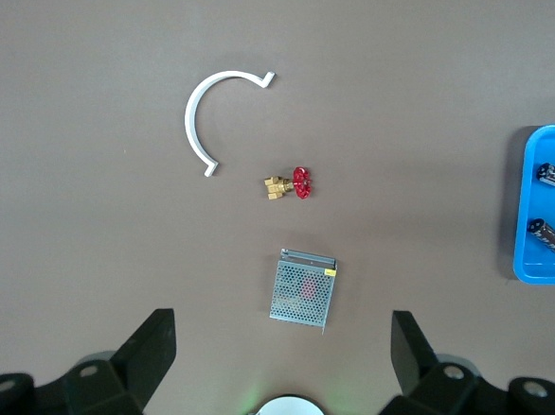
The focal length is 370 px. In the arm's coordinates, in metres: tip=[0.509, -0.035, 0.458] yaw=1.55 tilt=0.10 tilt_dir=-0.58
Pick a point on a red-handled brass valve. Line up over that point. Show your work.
Red-handled brass valve: pixel (278, 185)
Where the gripper would land: (314, 181)
Error right in the picture ≈ -0.057 m
Error up in the picture ≈ -0.003 m
Picture right, in the arm's axes = (cos(yaw), sin(yaw)) = (cos(1.55), sin(1.55)) = (0.021, 1.000)
Picture up, in the arm's axes = (-sin(yaw), cos(yaw)) = (-1.000, 0.021)
Move = error right × picture right + error up × picture up = -0.057 × (0.021, 1.000) + (-0.003) × (-1.000, 0.021) = (0.002, -0.057) m
Goal = tip + move = (0.509, -0.035) + (0.002, -0.057) = (0.511, -0.092) m
Length of the move = √(0.002² + (-0.057)²) = 0.057 m
Lined up already (within 0.02 m)? 0.057 ≥ 0.02, so no
